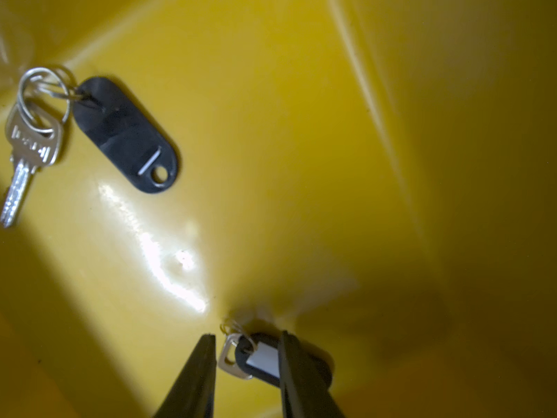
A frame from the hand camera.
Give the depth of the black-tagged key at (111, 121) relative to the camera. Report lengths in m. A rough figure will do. About 0.09 m.
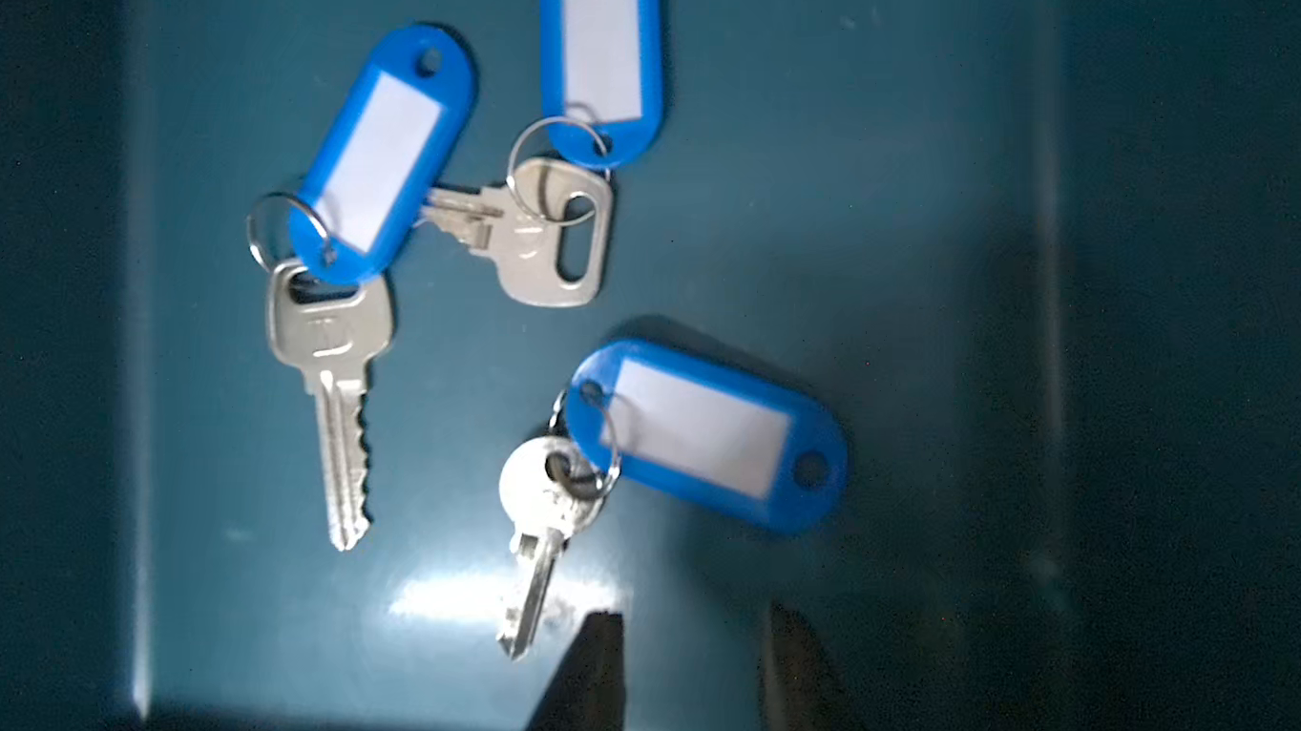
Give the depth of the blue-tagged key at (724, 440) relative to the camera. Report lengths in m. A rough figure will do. About 0.11 m.
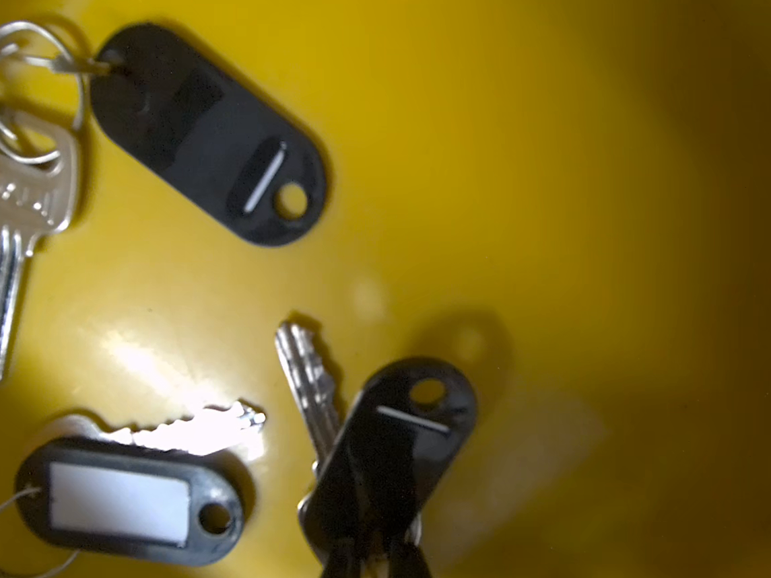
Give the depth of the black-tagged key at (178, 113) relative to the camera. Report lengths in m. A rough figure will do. About 0.08 m.
